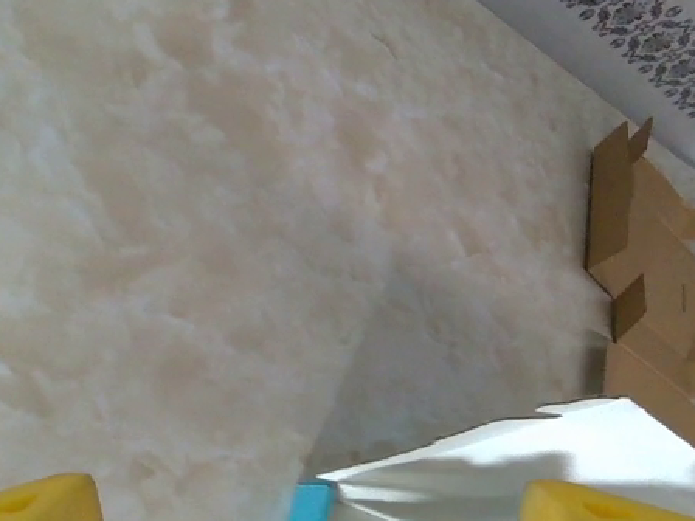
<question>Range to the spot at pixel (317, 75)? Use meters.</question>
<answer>I'd say 0.420 m.</answer>
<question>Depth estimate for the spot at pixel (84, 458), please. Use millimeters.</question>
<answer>That's 261 mm.</answer>
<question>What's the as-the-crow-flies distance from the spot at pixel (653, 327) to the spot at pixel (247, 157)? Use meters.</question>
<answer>They're about 0.494 m apart.</answer>
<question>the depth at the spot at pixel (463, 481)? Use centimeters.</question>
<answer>About 29.4 cm from the camera.</answer>
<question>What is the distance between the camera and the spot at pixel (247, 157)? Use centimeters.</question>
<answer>About 36.4 cm from the camera.</answer>
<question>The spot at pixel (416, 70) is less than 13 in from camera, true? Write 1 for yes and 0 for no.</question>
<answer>0</answer>
